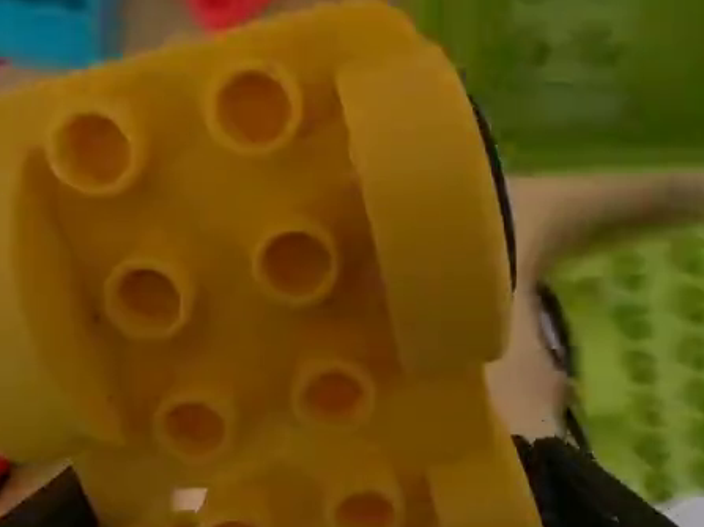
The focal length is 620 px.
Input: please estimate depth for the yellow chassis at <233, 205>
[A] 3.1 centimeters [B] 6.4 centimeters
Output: B
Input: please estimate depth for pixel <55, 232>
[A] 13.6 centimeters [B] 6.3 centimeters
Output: B
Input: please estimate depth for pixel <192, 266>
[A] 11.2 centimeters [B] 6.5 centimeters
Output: B
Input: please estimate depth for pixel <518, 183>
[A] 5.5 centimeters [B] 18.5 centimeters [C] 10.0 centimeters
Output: B
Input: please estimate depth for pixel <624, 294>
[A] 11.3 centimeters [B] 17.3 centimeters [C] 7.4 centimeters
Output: B
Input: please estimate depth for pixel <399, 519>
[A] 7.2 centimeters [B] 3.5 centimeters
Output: A
